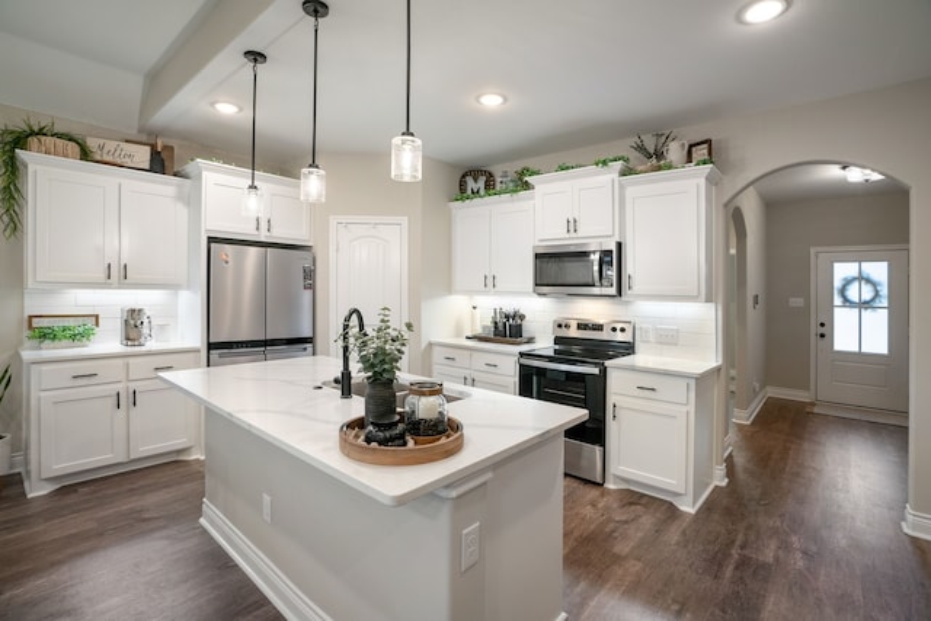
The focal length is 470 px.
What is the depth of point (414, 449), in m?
1.361
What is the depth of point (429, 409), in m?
1.524
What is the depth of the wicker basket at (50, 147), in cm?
325.0
